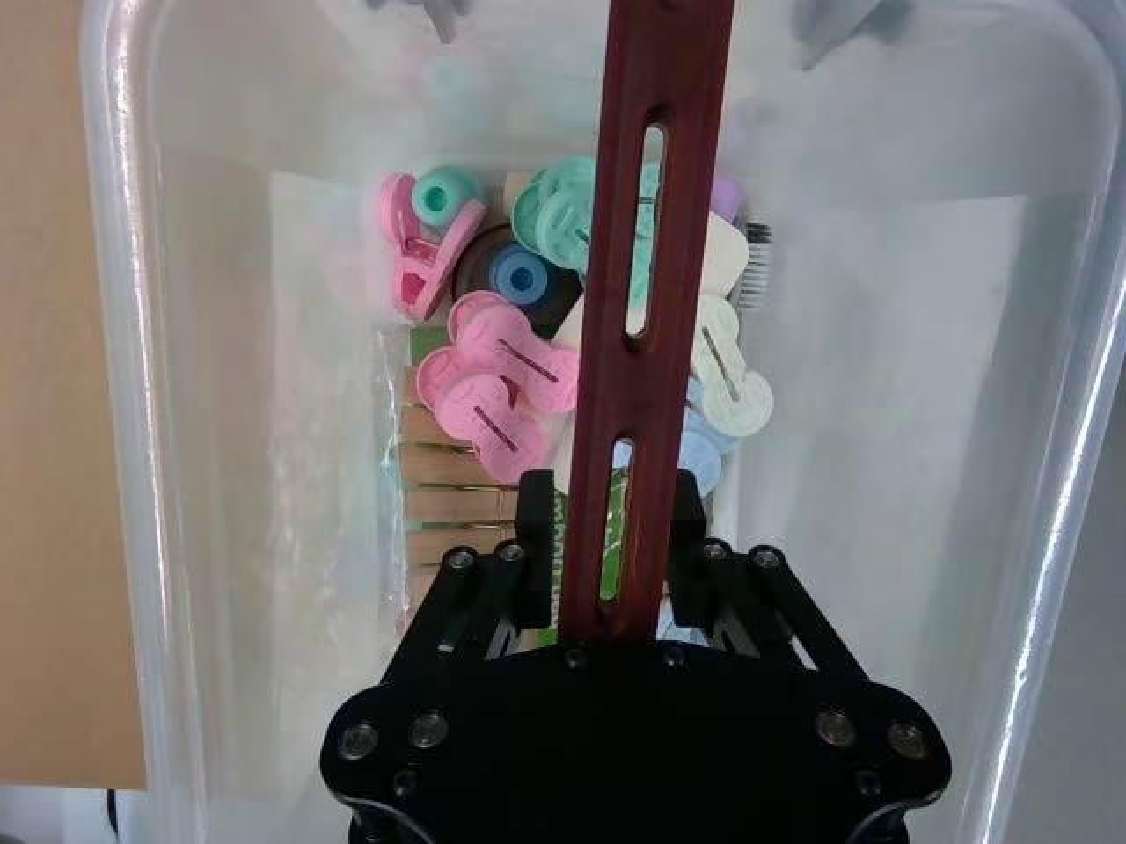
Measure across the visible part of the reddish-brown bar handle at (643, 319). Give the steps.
Real size ≈ 1.8 cm
Opposite edges: (585, 314), (693, 325)
Size in the image = √((693 - 585)² + (325 - 314)²) = 109 px
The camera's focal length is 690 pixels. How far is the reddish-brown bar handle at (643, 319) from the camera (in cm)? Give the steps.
Distance from the camera = focal length · real size / size in the image = 690 · 1.8 / 109 = 11.4 cm
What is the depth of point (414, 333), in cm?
23.1
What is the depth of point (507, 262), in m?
0.213
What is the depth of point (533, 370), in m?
0.216
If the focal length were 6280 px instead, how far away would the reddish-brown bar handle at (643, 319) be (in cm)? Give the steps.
Distance from the camera = focal length · real size / size in the image = 6280 · 1.8 / 109 = 103.7 cm
